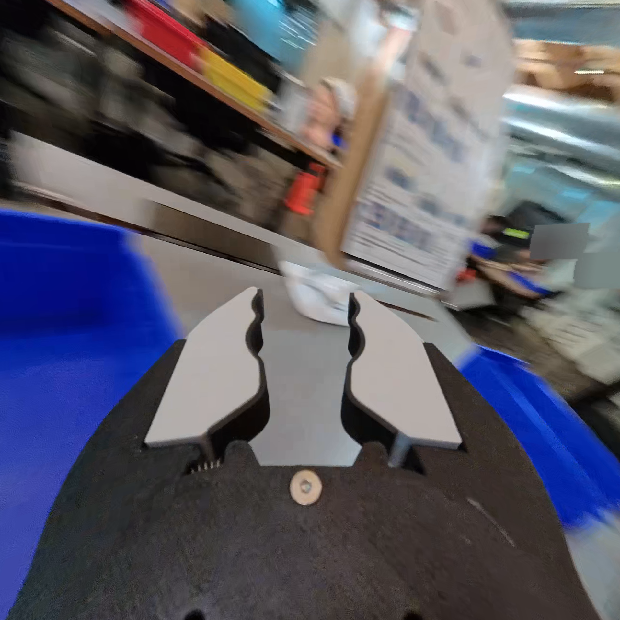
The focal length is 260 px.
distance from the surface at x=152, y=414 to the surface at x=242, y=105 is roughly 166 cm
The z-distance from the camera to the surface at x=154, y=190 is 50 cm.
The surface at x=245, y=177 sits 296 cm from the camera.
